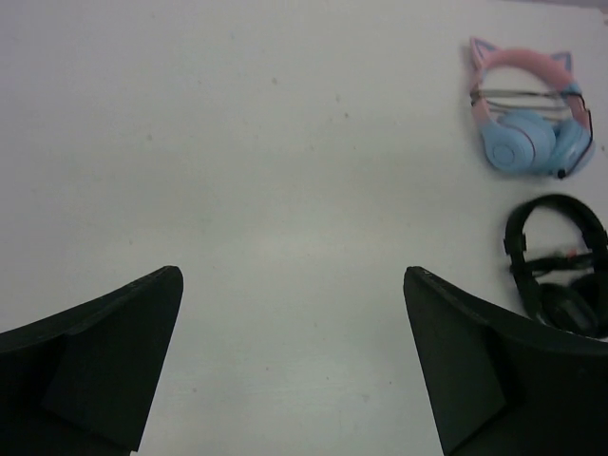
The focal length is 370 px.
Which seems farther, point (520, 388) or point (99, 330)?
point (99, 330)

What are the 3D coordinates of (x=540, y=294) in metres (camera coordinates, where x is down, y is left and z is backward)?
(0.079, -0.303, -0.476)

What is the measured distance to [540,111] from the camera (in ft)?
1.88

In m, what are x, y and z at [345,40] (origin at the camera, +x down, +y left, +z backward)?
(-0.277, -0.056, -0.531)

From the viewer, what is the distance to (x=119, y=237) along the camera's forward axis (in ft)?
1.43

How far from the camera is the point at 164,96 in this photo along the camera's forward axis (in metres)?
0.47

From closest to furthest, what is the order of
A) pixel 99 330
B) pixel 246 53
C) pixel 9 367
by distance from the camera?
pixel 9 367 < pixel 99 330 < pixel 246 53

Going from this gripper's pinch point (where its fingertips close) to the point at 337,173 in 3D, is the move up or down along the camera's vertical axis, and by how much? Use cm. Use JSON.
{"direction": "up", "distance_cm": 9.6}

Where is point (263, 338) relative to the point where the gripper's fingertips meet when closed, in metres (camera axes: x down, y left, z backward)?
(0.112, 0.046, -0.301)

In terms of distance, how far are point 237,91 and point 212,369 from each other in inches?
13.85

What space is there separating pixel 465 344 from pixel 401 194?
1.426 ft

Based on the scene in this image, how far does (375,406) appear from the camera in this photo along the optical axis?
0.46 meters

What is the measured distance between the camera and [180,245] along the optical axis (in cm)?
44.9

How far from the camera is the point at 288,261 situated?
1.541 ft

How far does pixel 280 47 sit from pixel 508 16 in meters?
0.38

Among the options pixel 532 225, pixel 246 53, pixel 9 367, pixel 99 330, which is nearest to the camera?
pixel 9 367

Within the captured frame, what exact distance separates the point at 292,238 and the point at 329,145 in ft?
0.45

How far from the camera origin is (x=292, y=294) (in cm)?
46.4

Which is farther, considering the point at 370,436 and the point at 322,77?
the point at 322,77

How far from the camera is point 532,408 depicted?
6.7cm

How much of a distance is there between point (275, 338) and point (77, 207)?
28.2 centimetres

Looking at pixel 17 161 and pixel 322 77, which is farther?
pixel 322 77

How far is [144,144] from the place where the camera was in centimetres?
45.8

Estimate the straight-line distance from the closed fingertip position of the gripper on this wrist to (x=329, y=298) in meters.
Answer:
0.33

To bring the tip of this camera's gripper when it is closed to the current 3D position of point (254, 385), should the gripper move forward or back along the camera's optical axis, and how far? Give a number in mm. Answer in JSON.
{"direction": "forward", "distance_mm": 291}

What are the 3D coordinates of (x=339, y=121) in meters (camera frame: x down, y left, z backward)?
(-0.154, -0.046, -0.510)

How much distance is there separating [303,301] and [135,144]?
0.935 ft
